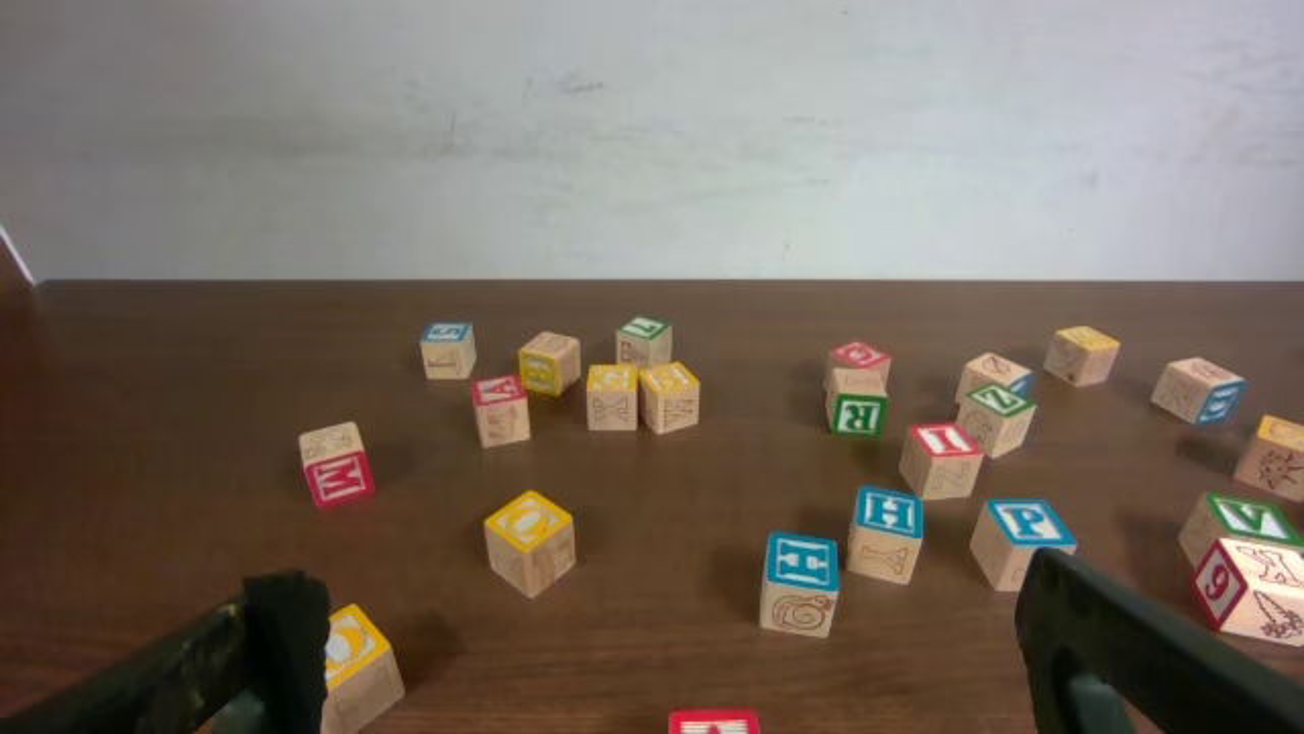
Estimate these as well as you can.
width of the cube seen at column 799, row 584 in scene (mm):
31
